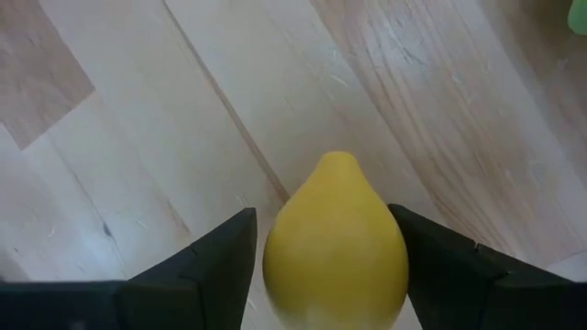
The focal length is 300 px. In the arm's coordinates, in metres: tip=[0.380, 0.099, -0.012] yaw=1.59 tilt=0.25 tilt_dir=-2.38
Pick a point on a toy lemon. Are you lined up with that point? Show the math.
Toy lemon: pixel (335, 240)
Going straight down, the gripper lands at: (324, 217)
Offset right in the picture ≈ 0.005 m
Offset up in the picture ≈ 0.005 m (measured in the arm's xy plane; from this camera angle, the point appears below the landing spot)
Picture right, in the arm's axes = (cos(yaw), sin(yaw)) = (cos(1.59), sin(1.59)) = (-0.019, 1.000)
Picture up, in the arm's axes = (-sin(yaw), cos(yaw)) = (-1.000, -0.019)
Move = offset right * picture right + offset up * picture up = 0.005 * (-0.019, 1.000) + 0.005 * (-1.000, -0.019) = (-0.005, 0.005) m
New position = tip + move = (0.380, 0.099) + (-0.005, 0.005) = (0.375, 0.104) m
Length of the move = sqrt((-0.005)^2 + 0.005^2) = 0.007 m
Lined up (within 0.02 m)? 0.007 < 0.02, so yes
